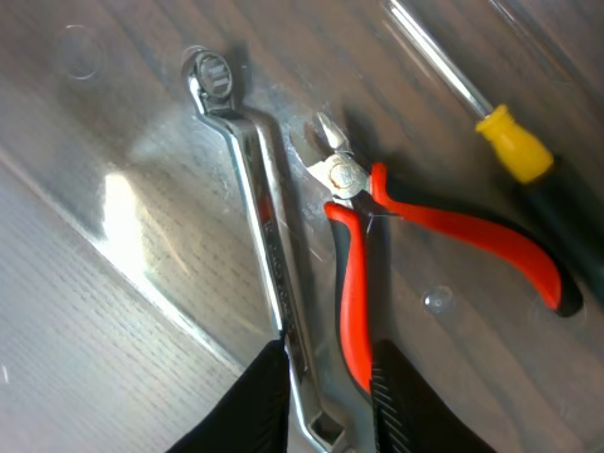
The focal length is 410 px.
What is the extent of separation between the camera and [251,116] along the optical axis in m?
0.145

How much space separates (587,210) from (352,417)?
0.382 ft

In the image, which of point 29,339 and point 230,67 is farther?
point 29,339

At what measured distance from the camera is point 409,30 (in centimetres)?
13.1

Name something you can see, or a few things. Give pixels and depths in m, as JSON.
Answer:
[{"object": "wrench", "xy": [259, 215], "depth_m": 0.149}, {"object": "screwdriver", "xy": [584, 272], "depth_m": 0.125}]

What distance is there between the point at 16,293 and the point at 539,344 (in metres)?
0.209

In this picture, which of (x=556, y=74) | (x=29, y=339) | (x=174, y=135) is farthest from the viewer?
(x=29, y=339)

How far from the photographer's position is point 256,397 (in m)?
0.068

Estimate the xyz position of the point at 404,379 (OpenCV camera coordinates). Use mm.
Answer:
(19, 28, 74)

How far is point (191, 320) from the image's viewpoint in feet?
0.546

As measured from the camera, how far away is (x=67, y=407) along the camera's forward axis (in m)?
0.186

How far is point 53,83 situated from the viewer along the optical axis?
0.153 metres

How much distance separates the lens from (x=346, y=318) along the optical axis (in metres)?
0.143

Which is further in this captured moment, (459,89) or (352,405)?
(352,405)

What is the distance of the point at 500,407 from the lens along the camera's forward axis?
0.155 m

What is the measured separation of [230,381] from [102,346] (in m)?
0.056

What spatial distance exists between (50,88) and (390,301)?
147mm

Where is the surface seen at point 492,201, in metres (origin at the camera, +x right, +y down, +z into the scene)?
(0.067, -0.009, 0.138)
